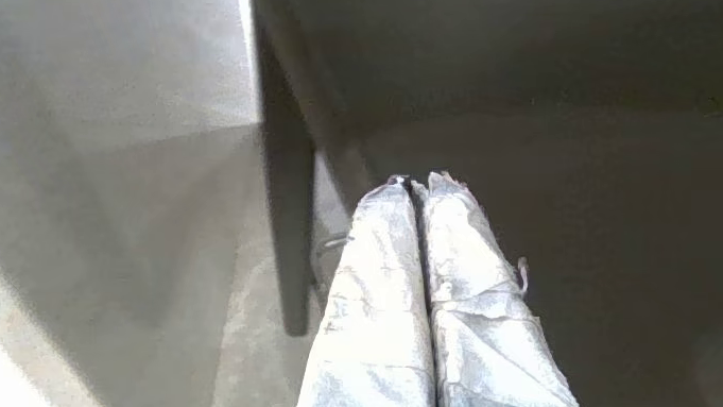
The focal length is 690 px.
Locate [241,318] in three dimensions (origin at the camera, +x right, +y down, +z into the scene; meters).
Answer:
(-0.157, 0.151, 0.898)

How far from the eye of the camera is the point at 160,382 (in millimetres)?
607

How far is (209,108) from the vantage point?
77.0cm

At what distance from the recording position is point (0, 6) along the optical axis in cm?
32.5

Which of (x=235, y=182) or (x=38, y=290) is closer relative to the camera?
(x=38, y=290)

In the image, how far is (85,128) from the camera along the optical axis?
0.430 meters

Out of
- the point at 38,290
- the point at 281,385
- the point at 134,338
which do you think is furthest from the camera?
the point at 281,385

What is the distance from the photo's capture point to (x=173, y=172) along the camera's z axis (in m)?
0.632

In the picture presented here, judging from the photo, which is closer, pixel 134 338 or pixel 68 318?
pixel 68 318

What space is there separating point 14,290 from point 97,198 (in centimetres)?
11.8

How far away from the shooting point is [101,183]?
0.461 m

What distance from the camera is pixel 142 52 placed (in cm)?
54.1

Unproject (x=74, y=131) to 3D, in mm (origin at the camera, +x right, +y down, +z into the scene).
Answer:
(-172, -43, 416)

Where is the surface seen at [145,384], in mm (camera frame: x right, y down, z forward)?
(-179, 150, 565)

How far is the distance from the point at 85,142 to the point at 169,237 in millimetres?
210

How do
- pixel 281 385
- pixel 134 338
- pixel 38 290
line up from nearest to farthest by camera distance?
pixel 38 290 < pixel 134 338 < pixel 281 385

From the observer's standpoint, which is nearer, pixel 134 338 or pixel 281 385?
pixel 134 338

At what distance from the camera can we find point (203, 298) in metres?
0.770

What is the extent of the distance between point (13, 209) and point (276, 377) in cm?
55.6

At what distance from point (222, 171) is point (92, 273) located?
0.393 meters

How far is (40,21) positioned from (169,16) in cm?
24.4

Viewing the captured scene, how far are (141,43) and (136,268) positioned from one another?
173mm

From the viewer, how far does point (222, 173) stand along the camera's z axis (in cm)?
83.1
